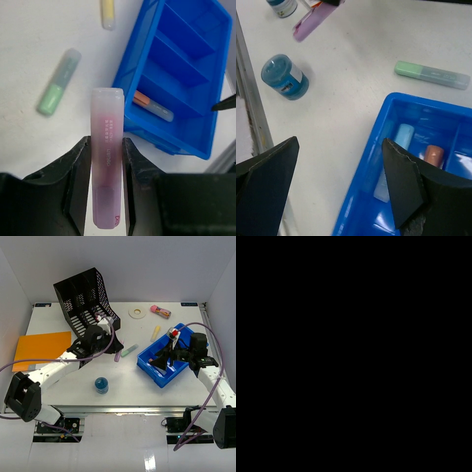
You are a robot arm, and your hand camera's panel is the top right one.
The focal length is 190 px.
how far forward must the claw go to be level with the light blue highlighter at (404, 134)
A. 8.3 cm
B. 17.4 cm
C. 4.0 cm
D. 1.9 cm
A. 8.3 cm
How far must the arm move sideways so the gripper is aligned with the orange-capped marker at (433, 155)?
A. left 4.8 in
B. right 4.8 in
B. right 4.8 in
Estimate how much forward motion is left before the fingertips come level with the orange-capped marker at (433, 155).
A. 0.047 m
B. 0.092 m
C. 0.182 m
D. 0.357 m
A. 0.047 m
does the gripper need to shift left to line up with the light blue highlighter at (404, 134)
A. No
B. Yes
A. No
